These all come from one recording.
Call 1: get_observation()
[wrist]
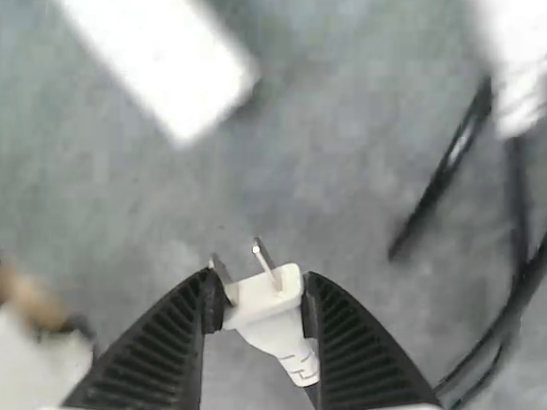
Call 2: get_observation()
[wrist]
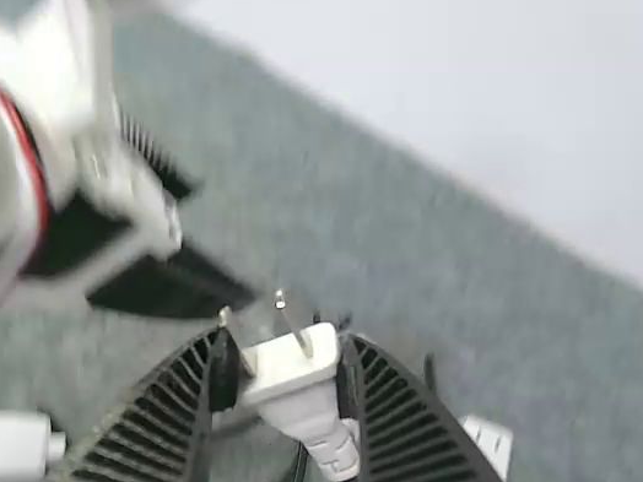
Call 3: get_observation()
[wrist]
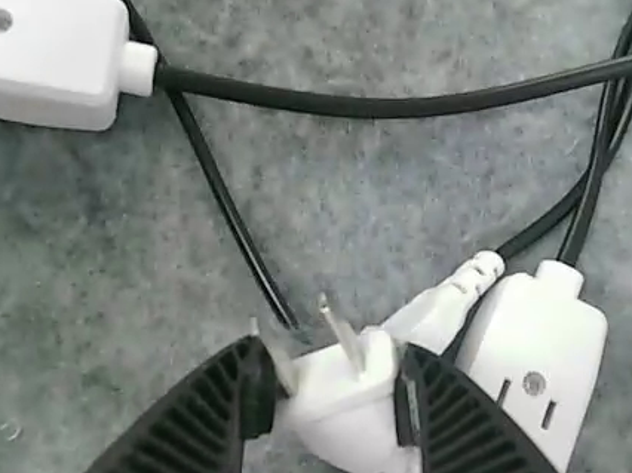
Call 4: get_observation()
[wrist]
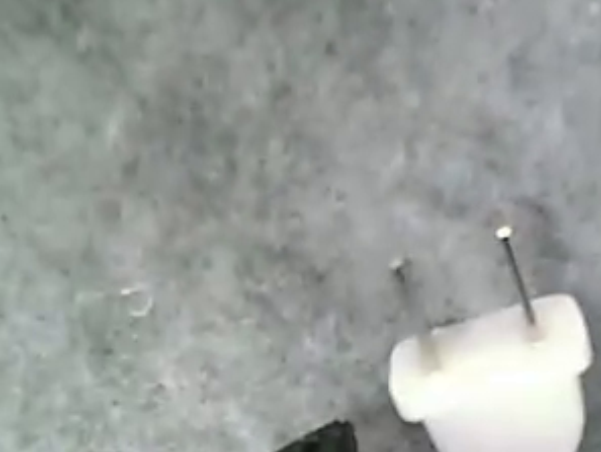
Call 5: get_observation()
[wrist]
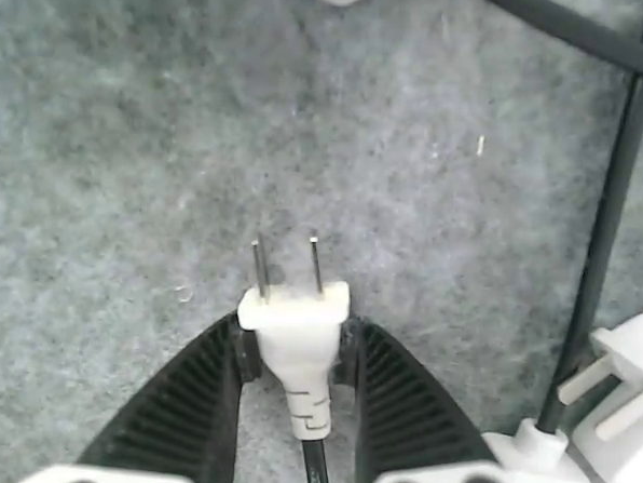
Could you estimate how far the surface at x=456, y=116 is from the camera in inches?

4.1 inches.

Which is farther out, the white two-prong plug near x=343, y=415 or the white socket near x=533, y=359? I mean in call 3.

The white socket.

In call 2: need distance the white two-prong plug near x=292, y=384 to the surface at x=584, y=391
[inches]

13.3 inches.

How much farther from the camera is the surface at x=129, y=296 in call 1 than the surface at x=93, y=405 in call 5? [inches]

1.9 inches.

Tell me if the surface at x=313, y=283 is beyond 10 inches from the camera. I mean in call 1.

No.

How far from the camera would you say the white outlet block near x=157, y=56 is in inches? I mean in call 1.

4.6 inches.

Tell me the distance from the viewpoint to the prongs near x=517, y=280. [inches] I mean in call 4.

4.3 inches.

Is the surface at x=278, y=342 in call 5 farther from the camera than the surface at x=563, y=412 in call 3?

No.

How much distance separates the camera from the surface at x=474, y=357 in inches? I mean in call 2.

14.8 inches.

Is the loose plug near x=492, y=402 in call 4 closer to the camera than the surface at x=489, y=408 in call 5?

Yes.

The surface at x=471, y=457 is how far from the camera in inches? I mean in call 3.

3.7 inches.

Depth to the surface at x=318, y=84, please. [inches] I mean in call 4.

4.2 inches.

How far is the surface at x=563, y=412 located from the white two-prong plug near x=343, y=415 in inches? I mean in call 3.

2.3 inches.

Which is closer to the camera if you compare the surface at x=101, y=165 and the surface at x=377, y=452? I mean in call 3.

The surface at x=377, y=452.

